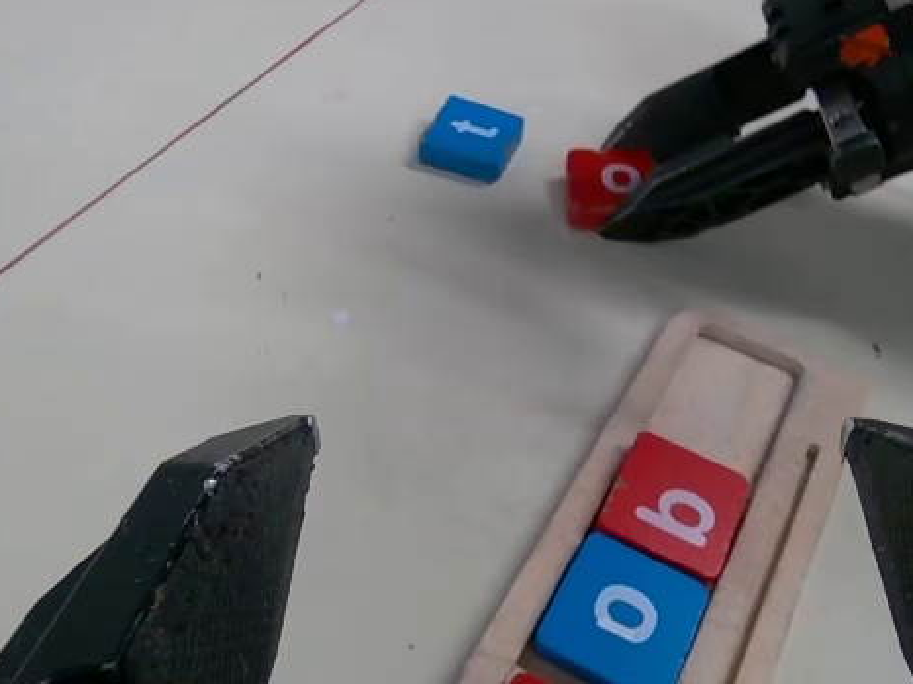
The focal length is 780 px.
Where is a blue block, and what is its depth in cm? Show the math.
Location: (622, 620)
Edges: (558, 590), (686, 654)
Apparent size = √((686 - 558)² + (654 - 590)²) = 143 px
Actual size ≈ 3.1 cm
Distance from the camera = focal length × actual size / apparent size = 780 × 3.1 / 143 = 16.9 cm
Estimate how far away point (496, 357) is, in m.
0.23
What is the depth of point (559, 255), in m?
0.25
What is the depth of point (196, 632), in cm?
6.8
